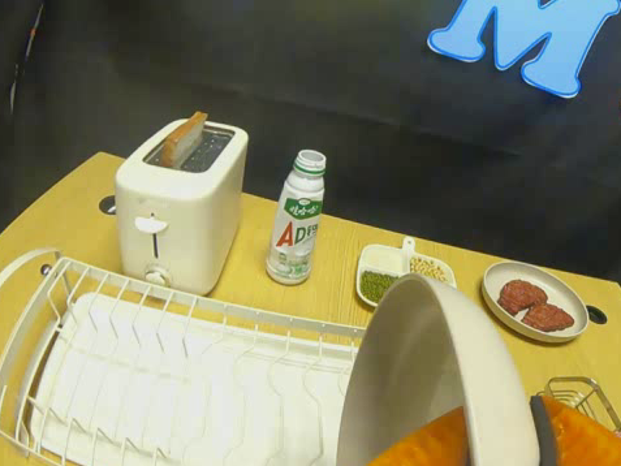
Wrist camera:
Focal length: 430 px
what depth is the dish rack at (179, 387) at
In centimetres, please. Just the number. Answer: 39.7
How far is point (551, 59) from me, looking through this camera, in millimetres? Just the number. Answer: 708
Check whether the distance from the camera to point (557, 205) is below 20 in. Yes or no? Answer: no
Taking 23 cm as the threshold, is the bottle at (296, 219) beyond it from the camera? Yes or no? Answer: yes
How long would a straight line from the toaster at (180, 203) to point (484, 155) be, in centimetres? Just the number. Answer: 64.7
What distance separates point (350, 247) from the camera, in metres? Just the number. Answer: 0.686
